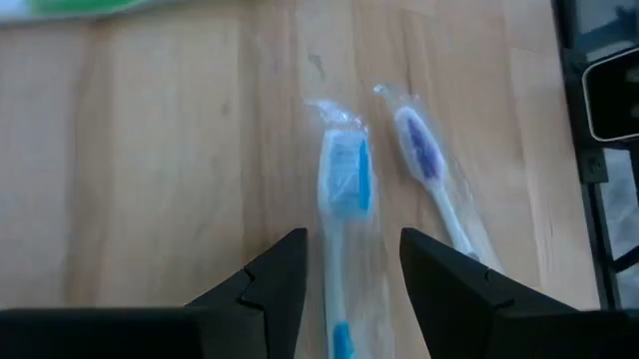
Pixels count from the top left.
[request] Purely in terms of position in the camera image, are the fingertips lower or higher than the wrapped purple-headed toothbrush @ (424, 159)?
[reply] lower
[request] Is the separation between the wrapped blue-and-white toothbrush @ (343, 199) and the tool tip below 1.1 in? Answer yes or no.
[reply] yes
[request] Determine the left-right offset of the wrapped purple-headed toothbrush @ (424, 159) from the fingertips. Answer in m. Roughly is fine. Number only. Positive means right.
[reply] 0.03
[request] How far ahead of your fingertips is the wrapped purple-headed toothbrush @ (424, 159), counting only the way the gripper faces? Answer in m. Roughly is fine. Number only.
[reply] 0.03
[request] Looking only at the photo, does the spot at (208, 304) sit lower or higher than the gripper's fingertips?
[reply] lower
